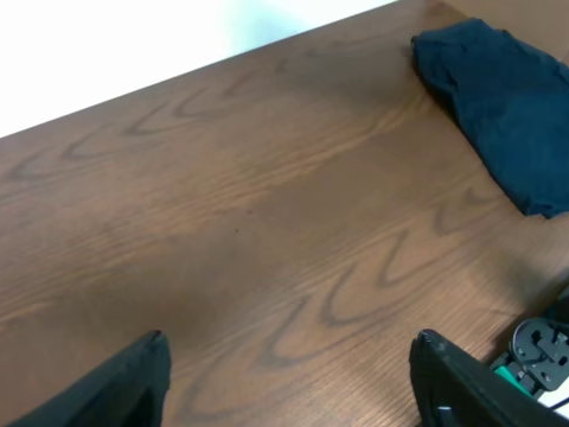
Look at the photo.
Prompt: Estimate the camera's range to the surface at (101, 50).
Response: 26.3 in

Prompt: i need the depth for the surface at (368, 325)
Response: 20.1 in

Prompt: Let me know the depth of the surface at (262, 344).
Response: 19.4 in

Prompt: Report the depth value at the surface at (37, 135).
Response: 26.7 in

